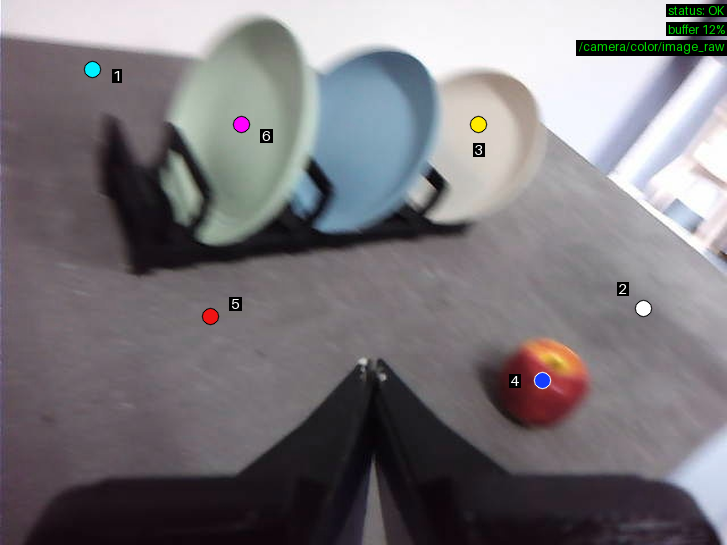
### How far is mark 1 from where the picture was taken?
Looks like 0.614 meters.

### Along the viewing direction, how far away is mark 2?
Roughly 0.681 meters.

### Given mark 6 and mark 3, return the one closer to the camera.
Closer: mark 6

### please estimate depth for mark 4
0.418 meters from the camera.

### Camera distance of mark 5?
Mark 5 sits about 0.417 meters away.

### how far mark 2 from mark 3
approx 0.325 meters

